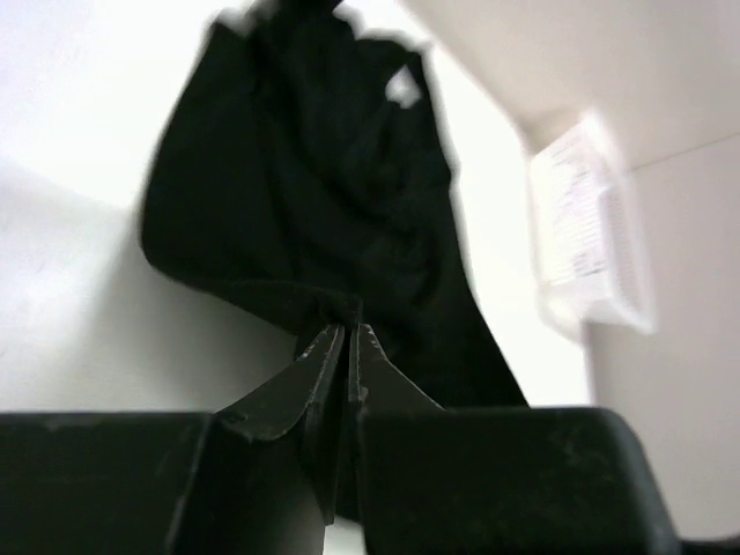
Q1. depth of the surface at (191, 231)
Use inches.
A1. 11.7

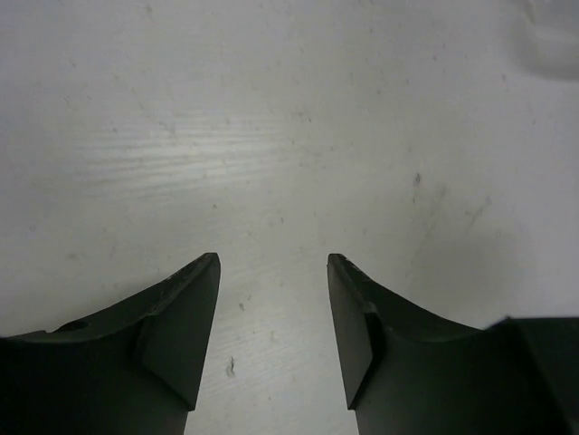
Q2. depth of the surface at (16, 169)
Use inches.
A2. 6.2

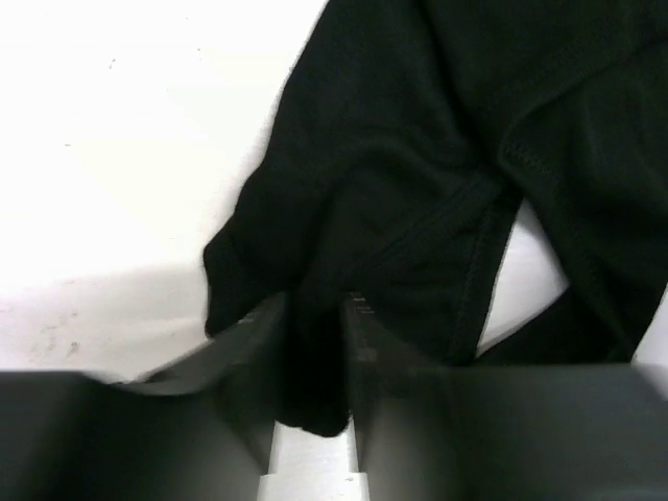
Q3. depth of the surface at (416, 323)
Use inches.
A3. 6.2

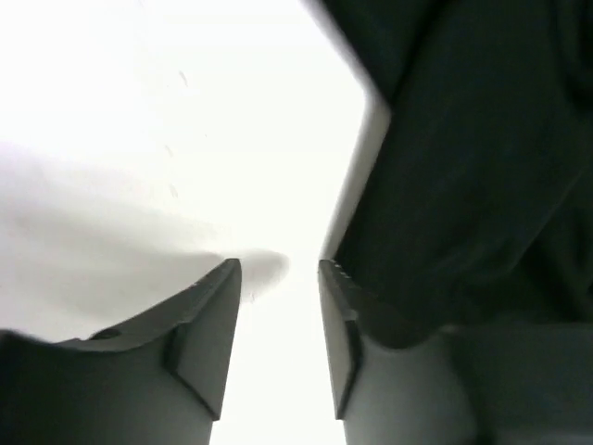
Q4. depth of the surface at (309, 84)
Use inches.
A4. 6.4

